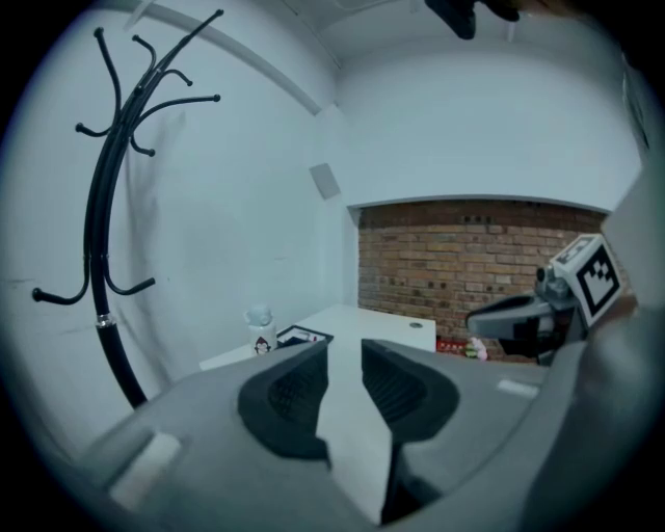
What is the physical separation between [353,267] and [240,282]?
2.343ft

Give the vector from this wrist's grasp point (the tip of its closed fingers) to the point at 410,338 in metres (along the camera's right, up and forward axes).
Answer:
(0.285, -0.246, 0.445)

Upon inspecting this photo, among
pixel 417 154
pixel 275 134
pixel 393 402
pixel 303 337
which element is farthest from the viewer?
pixel 417 154

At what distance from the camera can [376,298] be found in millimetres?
1048

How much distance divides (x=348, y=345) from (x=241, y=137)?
948 millimetres

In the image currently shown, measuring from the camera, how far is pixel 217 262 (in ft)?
1.602

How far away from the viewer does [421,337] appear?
55.6cm

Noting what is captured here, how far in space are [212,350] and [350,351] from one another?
51.4 cm

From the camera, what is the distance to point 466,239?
74.7 cm

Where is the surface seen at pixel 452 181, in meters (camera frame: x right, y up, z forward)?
(0.590, 0.420, 0.642)

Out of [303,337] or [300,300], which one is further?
[300,300]

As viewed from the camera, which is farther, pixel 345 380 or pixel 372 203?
pixel 372 203

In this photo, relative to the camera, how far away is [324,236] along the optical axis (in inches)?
39.31

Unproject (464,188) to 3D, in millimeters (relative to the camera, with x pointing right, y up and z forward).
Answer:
(642, 376, 615)

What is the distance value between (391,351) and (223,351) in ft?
2.255

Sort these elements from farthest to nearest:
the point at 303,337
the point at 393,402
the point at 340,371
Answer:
the point at 303,337 > the point at 340,371 > the point at 393,402

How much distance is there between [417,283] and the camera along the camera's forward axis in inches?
35.72

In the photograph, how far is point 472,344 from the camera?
24.98 inches

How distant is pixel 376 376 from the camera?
3.41 inches

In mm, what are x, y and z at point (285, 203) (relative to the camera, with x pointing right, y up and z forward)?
(-261, 303, 739)

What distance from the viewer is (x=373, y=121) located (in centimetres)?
81.4

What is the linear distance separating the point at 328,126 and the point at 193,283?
3.689 ft

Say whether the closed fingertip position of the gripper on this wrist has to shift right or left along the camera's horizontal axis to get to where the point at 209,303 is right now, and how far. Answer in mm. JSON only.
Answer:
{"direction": "left", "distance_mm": 464}

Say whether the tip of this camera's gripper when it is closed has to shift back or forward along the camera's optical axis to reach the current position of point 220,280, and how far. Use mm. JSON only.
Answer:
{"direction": "forward", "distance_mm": 389}

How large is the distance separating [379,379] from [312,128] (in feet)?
4.141

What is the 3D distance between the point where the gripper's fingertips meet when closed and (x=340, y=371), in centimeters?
38.2

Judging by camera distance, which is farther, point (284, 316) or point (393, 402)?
point (284, 316)
